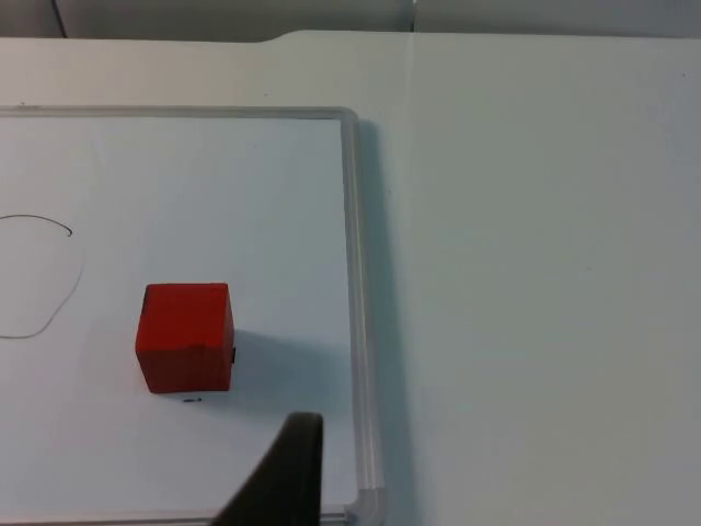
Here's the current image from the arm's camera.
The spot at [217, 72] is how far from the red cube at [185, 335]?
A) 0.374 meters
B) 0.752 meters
A) 0.374 meters
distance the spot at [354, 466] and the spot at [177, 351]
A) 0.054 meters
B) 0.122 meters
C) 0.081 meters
B) 0.122 meters
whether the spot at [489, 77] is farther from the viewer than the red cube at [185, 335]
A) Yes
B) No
A) Yes
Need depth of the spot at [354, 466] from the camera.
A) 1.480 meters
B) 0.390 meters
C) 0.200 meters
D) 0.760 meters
B) 0.390 meters
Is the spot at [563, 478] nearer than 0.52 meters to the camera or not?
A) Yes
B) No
A) Yes
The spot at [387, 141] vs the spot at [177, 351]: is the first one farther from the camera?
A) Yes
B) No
A) Yes
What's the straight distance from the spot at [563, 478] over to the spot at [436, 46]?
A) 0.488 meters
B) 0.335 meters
A) 0.488 meters
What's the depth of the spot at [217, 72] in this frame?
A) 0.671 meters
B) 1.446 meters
A) 0.671 meters
